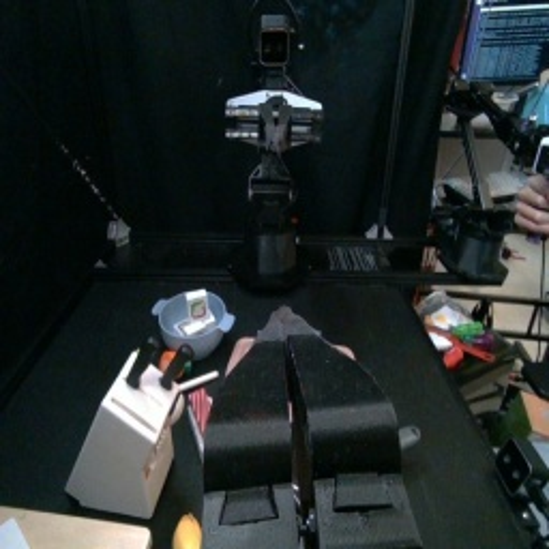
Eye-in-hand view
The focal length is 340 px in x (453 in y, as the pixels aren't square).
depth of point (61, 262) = 66.4cm.
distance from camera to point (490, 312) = 107.2cm.
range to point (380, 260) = 86.9cm.
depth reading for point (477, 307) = 107.8cm.
